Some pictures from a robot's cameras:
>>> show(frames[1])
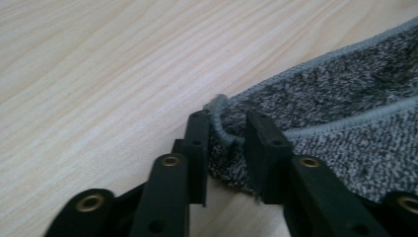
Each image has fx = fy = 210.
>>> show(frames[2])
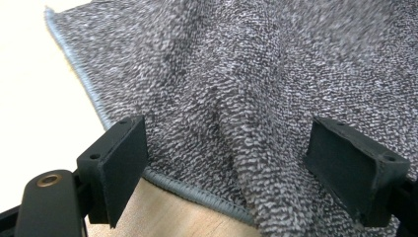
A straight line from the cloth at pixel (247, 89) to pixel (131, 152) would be 5.4 centimetres long.
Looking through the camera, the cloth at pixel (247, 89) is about 9.4 centimetres away.
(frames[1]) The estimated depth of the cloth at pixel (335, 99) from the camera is 11.0 centimetres.
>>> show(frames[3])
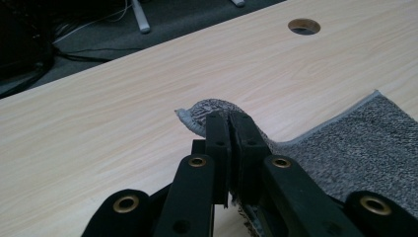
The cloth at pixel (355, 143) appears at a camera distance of 20.8 centimetres.
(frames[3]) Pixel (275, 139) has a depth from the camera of 22.6 centimetres.
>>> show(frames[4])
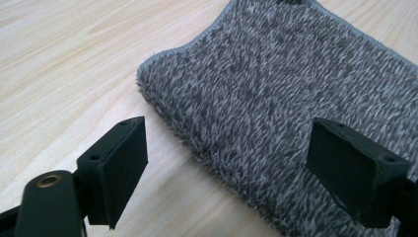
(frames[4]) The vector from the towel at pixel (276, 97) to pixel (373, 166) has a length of 7.4 centimetres.
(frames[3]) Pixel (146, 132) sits 24.4 centimetres from the camera.
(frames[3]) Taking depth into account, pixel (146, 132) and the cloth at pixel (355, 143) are 21.8 centimetres apart.
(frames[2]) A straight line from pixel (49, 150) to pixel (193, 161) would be 7.4 centimetres long.
